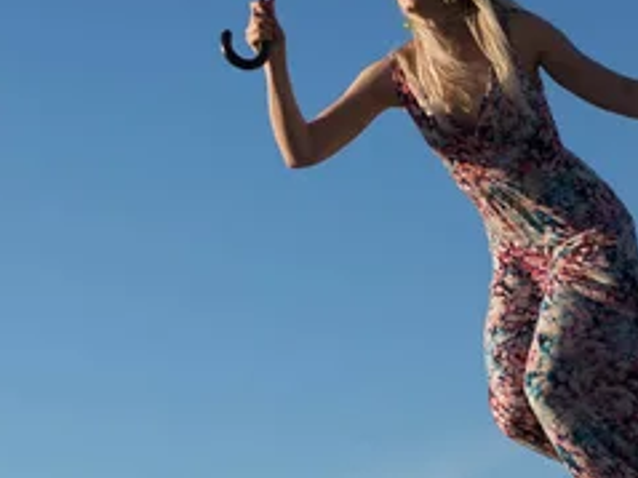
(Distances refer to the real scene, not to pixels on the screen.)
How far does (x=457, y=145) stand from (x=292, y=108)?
0.66 meters

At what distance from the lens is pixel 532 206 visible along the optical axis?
22.2 ft

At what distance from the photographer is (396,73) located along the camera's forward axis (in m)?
7.10

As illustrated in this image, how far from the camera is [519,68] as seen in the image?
6785mm

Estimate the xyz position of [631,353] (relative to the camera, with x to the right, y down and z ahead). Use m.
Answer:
(1.13, 0.42, 6.52)

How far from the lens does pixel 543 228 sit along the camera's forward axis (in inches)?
267

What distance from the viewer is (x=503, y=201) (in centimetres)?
687

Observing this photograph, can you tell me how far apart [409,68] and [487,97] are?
40cm

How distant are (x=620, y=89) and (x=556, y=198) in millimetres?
507

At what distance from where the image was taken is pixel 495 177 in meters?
6.85

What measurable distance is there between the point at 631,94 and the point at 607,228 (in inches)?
21.4

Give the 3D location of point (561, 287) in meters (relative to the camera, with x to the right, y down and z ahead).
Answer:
(0.90, 0.18, 6.62)

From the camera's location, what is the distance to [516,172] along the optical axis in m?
6.80

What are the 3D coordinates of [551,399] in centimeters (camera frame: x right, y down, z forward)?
(83, 58, 642)

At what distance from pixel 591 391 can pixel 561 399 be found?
117 millimetres

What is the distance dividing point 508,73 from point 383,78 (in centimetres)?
58

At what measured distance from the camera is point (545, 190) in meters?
6.76

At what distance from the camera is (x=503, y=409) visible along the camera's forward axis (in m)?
6.76
